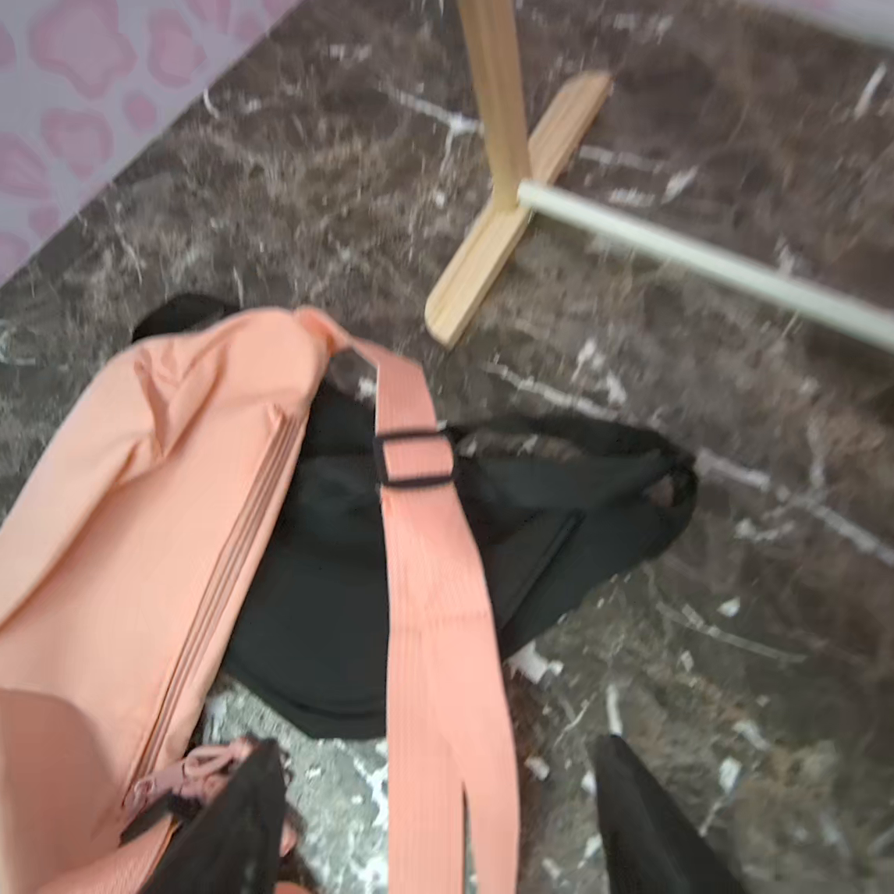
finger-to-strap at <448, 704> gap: 177 mm.
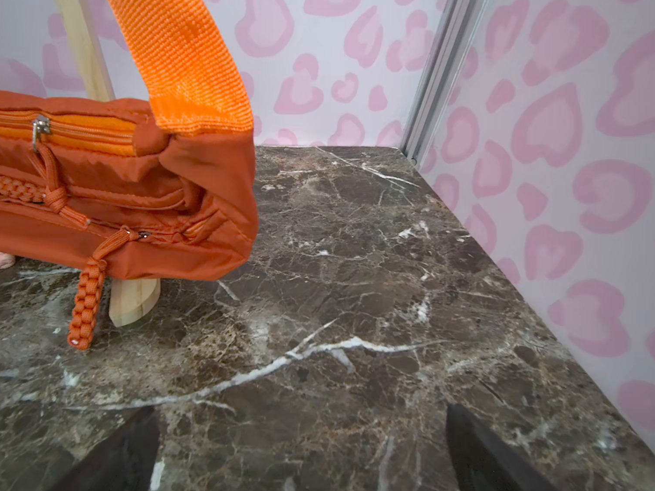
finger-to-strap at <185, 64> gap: 117 mm.
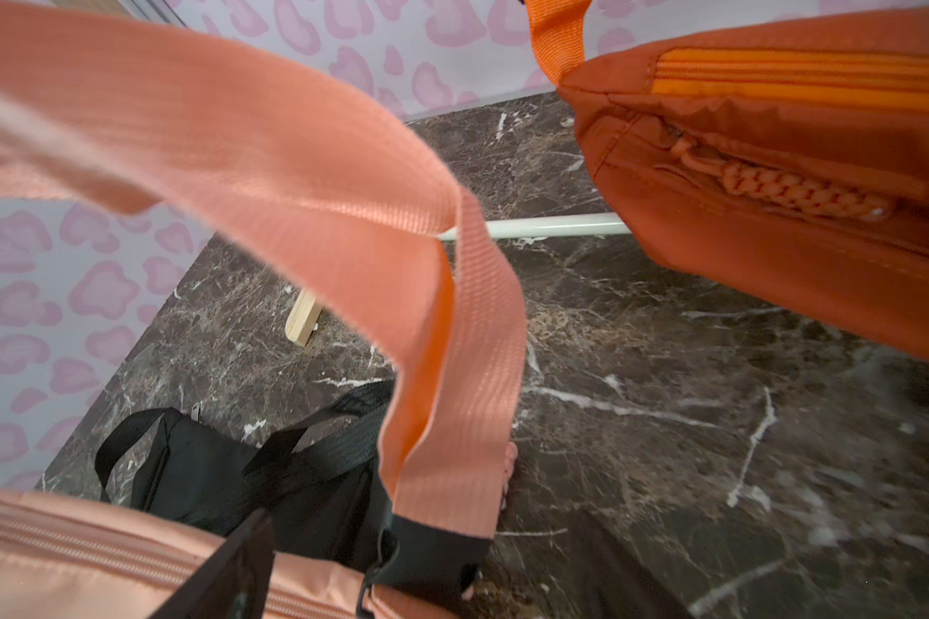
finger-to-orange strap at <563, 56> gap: 224 mm.
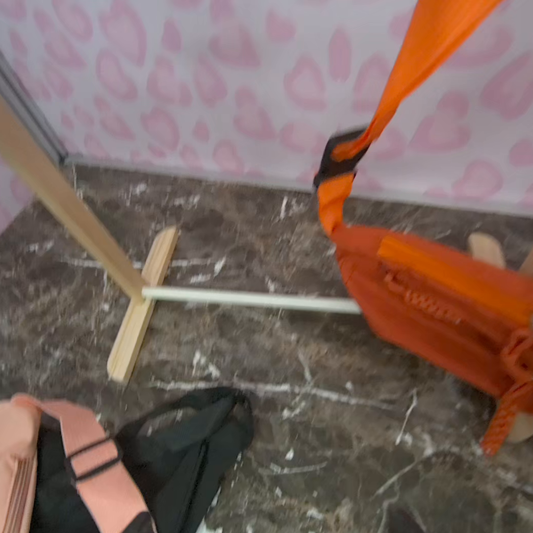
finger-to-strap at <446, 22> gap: 203 mm.
